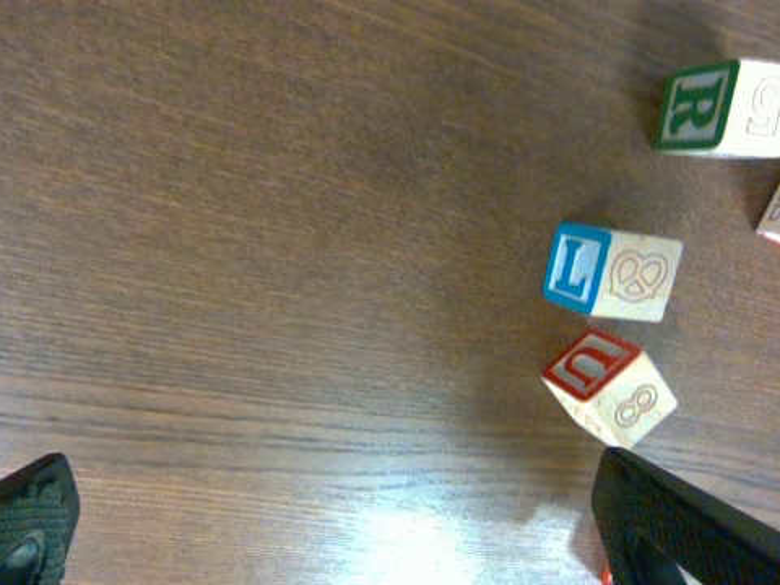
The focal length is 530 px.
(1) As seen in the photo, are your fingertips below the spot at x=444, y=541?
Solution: No.
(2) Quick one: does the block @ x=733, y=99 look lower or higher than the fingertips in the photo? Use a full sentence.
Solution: In the photo, the block @ x=733, y=99 appears higher than the fingertips.
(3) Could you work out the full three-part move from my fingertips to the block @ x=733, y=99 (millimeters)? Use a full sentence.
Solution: To touch the block @ x=733, y=99, the robot must shift its gripper 132mm right, 54mm up and 115mm forward.
